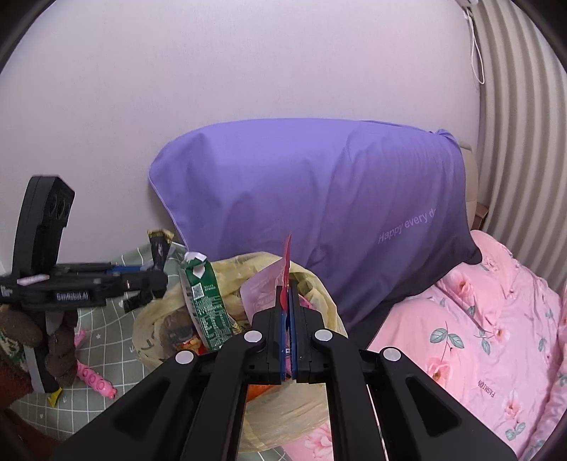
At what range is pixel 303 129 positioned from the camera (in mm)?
406

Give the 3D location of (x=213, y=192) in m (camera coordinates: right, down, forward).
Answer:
(-0.117, -0.076, 0.345)

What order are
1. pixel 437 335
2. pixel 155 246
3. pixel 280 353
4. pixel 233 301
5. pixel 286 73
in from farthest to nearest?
pixel 437 335
pixel 286 73
pixel 233 301
pixel 155 246
pixel 280 353

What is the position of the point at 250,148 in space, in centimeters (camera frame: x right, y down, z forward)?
(-5.9, -15.8, 35.9)

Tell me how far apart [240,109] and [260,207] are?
0.736ft

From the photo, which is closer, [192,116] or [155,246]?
[155,246]

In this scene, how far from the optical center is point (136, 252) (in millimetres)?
404

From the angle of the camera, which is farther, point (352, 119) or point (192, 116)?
point (352, 119)

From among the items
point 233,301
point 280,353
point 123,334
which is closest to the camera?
point 280,353

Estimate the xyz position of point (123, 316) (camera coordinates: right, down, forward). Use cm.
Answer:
(-31.9, 15.6, 33.2)

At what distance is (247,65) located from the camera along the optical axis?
34.7 centimetres

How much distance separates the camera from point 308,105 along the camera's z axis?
45.1 cm

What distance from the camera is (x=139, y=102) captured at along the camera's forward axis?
289mm

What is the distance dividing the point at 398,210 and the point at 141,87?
0.656 meters

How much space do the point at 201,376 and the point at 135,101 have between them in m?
0.456

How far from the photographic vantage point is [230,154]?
34.9 centimetres

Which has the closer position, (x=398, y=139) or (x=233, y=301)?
(x=233, y=301)

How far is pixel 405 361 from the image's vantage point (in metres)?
0.060

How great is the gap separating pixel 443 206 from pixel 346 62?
0.547 meters

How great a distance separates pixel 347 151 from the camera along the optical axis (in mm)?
416

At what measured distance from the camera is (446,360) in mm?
380

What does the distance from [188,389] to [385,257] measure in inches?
22.23

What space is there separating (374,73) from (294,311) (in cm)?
69.7
